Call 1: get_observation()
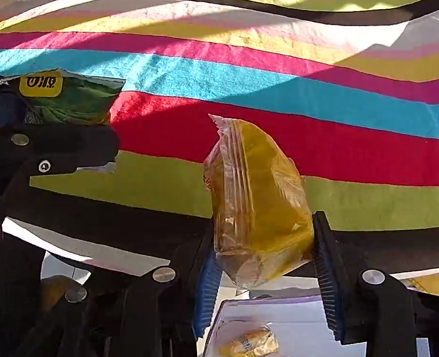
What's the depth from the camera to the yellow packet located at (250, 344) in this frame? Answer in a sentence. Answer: The camera sees the yellow packet located at (250, 344) at a depth of 302 mm.
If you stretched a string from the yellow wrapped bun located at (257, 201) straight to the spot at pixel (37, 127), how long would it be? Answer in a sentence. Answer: The distance of the yellow wrapped bun located at (257, 201) from the spot at pixel (37, 127) is about 89 mm.
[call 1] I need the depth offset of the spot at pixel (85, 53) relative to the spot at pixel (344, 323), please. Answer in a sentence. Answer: The additional distance from the camera to the spot at pixel (85, 53), beyond the spot at pixel (344, 323), is 209 mm.
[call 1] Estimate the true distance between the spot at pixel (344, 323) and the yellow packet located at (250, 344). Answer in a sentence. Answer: The segment joining the spot at pixel (344, 323) and the yellow packet located at (250, 344) has a length of 284 mm.
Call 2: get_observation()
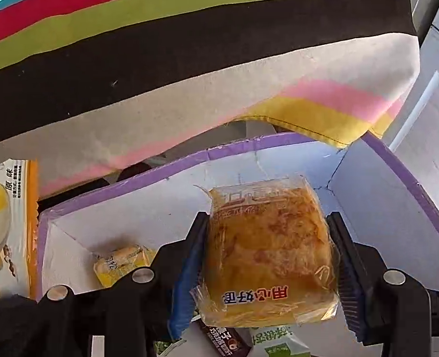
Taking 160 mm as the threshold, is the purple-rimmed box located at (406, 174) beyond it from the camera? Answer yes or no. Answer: yes
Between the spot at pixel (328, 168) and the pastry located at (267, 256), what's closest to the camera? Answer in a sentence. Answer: Measured from the camera, the closer of the spot at pixel (328, 168) and the pastry located at (267, 256) is the pastry located at (267, 256).
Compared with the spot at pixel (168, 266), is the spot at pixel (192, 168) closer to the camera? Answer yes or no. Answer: no
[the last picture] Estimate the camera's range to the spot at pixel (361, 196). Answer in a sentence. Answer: The spot at pixel (361, 196) appears at a camera distance of 279 mm.
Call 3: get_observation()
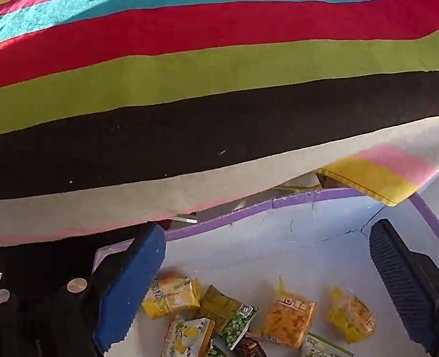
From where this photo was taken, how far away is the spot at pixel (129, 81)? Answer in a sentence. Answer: From the lens, the spot at pixel (129, 81) is about 147 mm away.
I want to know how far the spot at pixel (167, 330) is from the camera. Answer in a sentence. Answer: In this image, the depth of the spot at pixel (167, 330) is roughly 272 mm.
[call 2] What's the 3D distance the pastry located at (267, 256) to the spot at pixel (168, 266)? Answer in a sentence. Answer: Going straight from the pastry located at (267, 256) to the spot at pixel (168, 266) covers 31 mm.
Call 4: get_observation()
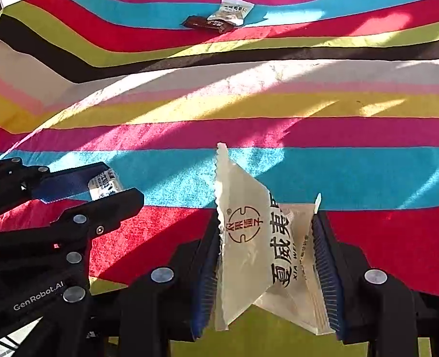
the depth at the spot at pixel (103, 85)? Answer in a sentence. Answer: The distance from the camera to the spot at pixel (103, 85) is 414 mm.
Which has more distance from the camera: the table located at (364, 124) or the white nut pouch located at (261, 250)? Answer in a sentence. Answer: In this photo, of the white nut pouch located at (261, 250) and the table located at (364, 124), the more distant one is the table.
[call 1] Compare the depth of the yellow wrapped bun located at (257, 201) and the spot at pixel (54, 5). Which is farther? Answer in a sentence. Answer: Of the pair the yellow wrapped bun located at (257, 201) and the spot at pixel (54, 5), the one farther out is the spot at pixel (54, 5).
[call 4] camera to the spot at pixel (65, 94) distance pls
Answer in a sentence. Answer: The distance between the lens and the spot at pixel (65, 94) is 429 mm.
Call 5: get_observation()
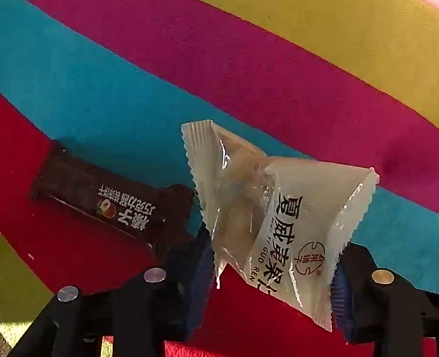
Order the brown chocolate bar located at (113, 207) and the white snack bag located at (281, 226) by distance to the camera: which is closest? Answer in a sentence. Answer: Of the brown chocolate bar located at (113, 207) and the white snack bag located at (281, 226), the one in front from the camera's view is the white snack bag.
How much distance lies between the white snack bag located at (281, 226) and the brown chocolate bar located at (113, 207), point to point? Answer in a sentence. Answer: The straight-line distance between the white snack bag located at (281, 226) and the brown chocolate bar located at (113, 207) is 95 mm.
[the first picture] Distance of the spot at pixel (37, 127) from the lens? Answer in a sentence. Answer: From where the picture was taken, the spot at pixel (37, 127) is about 95 mm away.
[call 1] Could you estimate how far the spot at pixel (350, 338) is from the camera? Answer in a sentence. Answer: The depth of the spot at pixel (350, 338) is 63 mm.
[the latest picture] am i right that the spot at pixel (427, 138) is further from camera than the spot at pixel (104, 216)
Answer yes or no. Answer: no
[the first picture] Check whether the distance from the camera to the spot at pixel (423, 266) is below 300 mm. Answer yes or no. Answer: yes
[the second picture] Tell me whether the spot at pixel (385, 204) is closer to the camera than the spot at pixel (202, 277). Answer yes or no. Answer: no
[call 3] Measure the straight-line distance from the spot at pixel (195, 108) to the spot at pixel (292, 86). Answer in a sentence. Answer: The spot at pixel (195, 108) and the spot at pixel (292, 86) are 54 mm apart.
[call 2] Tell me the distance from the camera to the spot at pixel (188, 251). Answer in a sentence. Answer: The distance from the camera to the spot at pixel (188, 251) is 94 mm.
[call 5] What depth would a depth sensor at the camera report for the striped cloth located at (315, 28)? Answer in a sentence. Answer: The distance between the camera and the striped cloth located at (315, 28) comes out to 119 mm.
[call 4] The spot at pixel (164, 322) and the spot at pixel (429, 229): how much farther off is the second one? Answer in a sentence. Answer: The additional distance from the camera to the spot at pixel (429, 229), beyond the spot at pixel (164, 322), is 86 mm.
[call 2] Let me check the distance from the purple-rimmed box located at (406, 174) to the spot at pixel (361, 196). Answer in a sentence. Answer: A string stretched from the purple-rimmed box located at (406, 174) to the spot at pixel (361, 196) would measure 68 mm.
